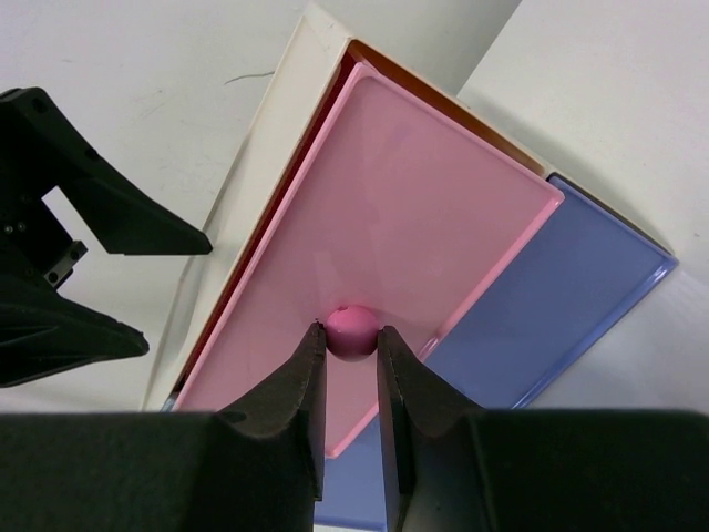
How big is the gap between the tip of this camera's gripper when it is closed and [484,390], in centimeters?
9.3

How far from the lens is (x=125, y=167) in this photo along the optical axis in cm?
49.8

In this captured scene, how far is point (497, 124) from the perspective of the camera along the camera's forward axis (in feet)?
1.100

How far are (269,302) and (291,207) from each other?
3.4cm

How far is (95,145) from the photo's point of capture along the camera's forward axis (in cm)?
48.1

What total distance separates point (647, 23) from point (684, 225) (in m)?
0.134

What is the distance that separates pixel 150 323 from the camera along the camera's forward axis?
61.2cm

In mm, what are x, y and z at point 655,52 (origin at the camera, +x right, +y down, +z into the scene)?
(156, -117, 230)

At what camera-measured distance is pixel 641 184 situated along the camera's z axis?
0.684ft

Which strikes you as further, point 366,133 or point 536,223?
point 536,223

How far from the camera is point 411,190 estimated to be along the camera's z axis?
0.125 metres

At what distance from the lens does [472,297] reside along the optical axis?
15.2 cm

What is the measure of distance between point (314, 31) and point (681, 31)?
0.618ft

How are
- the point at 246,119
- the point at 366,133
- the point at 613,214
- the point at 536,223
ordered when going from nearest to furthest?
the point at 366,133 < the point at 536,223 < the point at 613,214 < the point at 246,119

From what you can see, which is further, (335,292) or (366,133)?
(335,292)

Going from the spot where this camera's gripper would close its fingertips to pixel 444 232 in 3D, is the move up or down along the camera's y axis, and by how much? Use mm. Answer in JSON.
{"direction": "up", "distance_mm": 34}

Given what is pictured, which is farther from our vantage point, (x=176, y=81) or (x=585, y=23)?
(x=176, y=81)

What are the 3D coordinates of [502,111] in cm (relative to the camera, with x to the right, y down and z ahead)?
(10.8, -12.4, 33.5)

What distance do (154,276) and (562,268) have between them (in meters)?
0.534

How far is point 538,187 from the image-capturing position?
13.1cm

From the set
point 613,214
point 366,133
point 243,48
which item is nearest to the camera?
point 366,133

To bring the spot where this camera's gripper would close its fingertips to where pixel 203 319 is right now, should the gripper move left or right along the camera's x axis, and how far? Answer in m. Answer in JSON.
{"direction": "left", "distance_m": 0.064}

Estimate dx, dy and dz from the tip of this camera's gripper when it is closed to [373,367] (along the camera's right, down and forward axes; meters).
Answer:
(0.007, 0.015, 0.019)

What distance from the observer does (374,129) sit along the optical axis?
4.44 inches

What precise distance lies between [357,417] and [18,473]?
15.9 centimetres

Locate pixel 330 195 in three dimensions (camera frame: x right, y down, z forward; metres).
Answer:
(-0.009, -0.021, 0.122)

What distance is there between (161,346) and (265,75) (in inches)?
12.69
